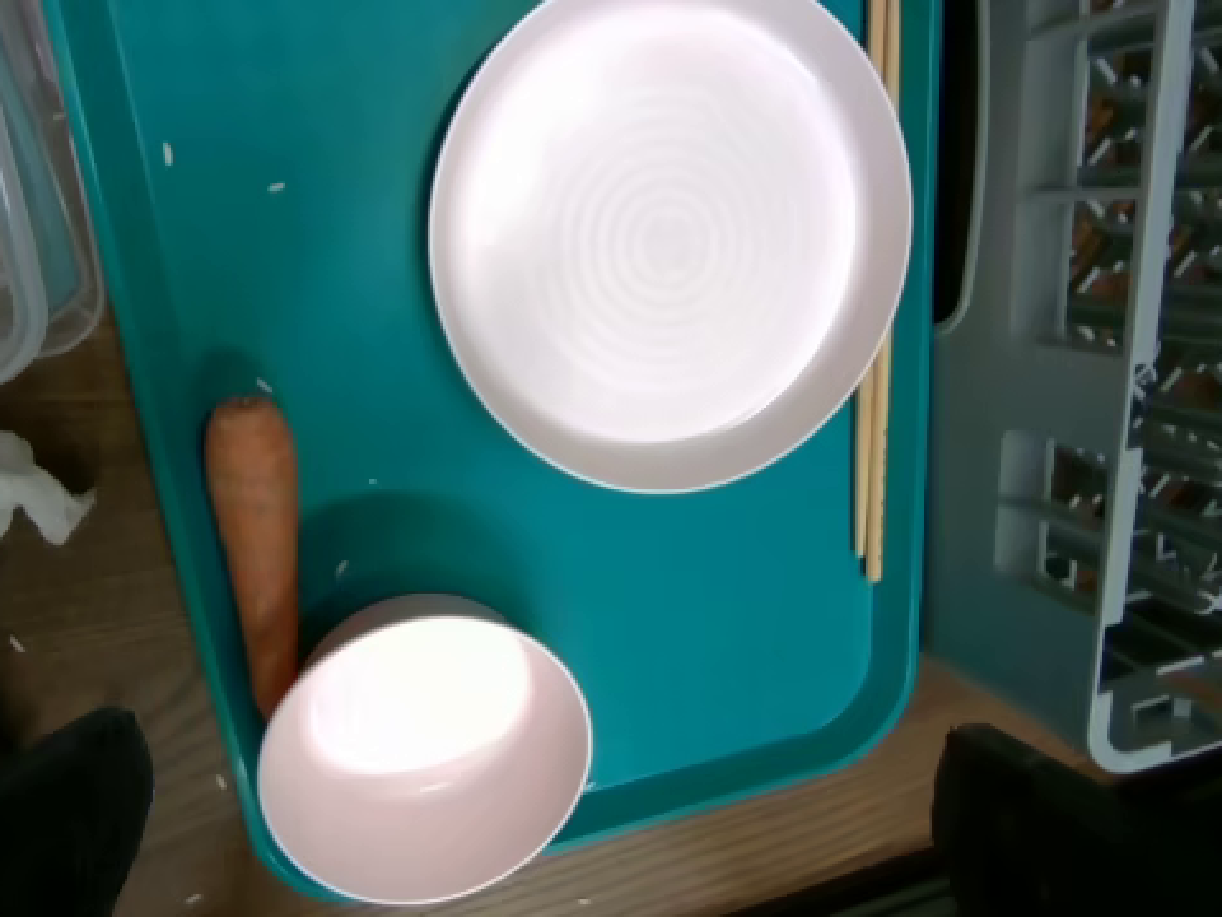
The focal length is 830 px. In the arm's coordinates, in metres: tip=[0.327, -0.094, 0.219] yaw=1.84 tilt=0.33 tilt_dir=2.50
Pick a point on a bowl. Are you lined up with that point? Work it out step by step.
Bowl: pixel (426, 752)
Where the gripper would land: (383, 401)
Gap right in the image: about 0.011 m
Gap up in the image: about -0.144 m
Image right, in the arm's axes = (cos(yaw), sin(yaw)) = (cos(1.84), sin(1.84)) = (-0.266, 0.964)
Image up, in the arm's axes = (-sin(yaw), cos(yaw)) = (-0.964, -0.266)
Move = gap right * image right + gap up * image up = 0.011 * (-0.266, 0.964) + (-0.144) * (-0.964, -0.266) = (0.136, 0.049) m
New position = tip + move = (0.327, -0.094) + (0.136, 0.049) = (0.463, -0.045) m
Distance to move = sqrt(0.136^2 + 0.049^2) = 0.145 m
Lined up (within 0.02 m)? 0.145 >= 0.02, so no
